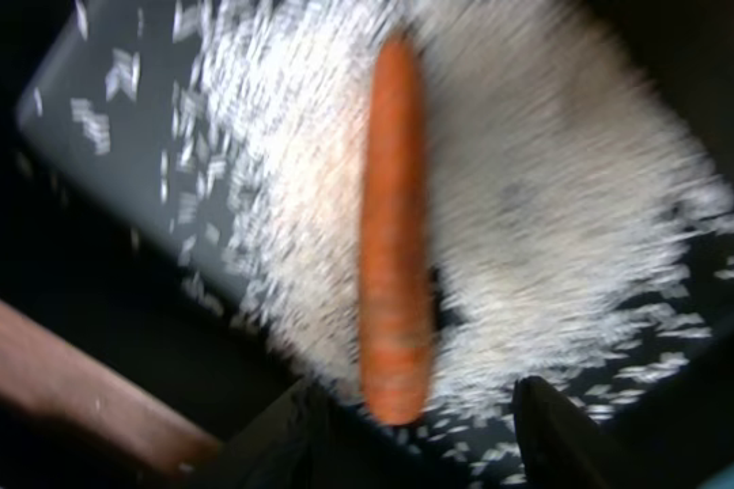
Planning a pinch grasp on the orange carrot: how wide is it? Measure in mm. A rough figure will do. 21 mm
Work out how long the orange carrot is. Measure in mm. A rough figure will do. 133 mm
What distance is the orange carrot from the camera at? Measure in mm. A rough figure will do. 148 mm
